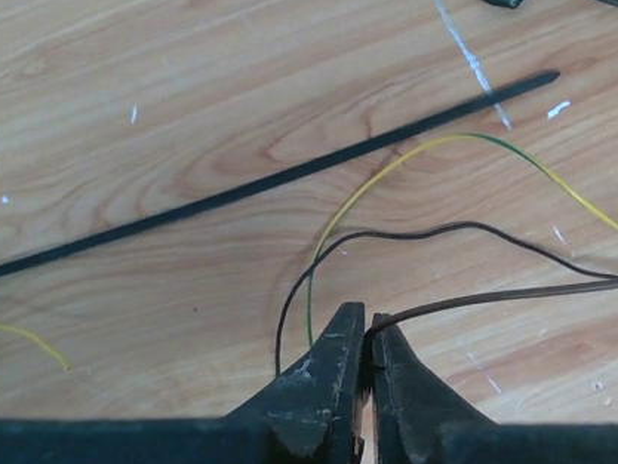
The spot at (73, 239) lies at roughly 24.2 centimetres from the camera.
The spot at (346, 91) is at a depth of 22.5 centimetres.
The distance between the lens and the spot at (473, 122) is 21.5 centimetres.
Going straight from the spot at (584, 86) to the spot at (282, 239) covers 12.8 centimetres.
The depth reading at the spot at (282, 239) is 22.6 centimetres.
